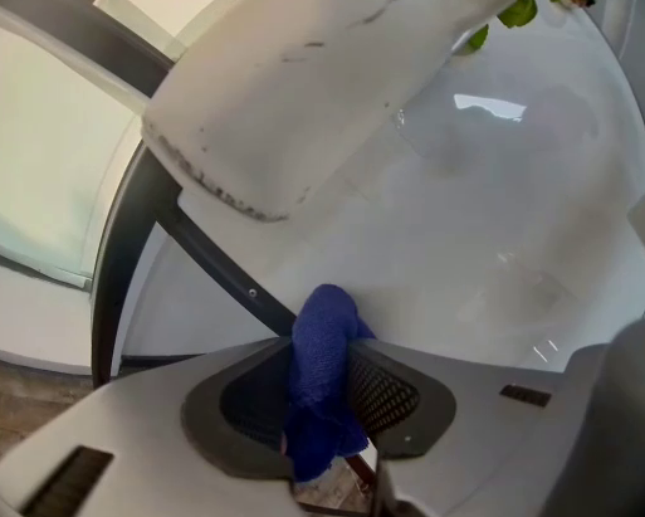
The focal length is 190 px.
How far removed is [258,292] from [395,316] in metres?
0.097

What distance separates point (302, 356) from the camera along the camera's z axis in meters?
0.096

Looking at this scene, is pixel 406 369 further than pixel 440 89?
No

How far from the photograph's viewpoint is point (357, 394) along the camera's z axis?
0.087 metres

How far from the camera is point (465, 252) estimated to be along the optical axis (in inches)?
4.48

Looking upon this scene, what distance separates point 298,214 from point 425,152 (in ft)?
0.297

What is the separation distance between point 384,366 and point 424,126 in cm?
13.7

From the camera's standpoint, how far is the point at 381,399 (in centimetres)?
6.9

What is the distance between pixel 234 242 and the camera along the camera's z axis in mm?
121

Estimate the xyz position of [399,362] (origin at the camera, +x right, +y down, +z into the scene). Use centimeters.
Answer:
(3.1, 4.4, 7.1)

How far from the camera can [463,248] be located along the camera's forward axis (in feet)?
0.372

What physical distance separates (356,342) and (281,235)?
7.8 cm

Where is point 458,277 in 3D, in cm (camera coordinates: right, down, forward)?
(9.6, 1.5, 11.8)

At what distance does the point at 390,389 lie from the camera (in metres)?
0.065

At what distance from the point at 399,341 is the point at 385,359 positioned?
0.067 m

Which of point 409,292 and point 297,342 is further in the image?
point 409,292

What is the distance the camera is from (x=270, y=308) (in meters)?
0.128

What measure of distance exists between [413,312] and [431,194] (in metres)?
0.082

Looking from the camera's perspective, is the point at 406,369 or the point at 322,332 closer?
the point at 406,369

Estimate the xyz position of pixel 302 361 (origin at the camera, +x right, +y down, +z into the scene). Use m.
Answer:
(-0.011, 0.055, 0.094)

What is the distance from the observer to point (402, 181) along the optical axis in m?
0.106
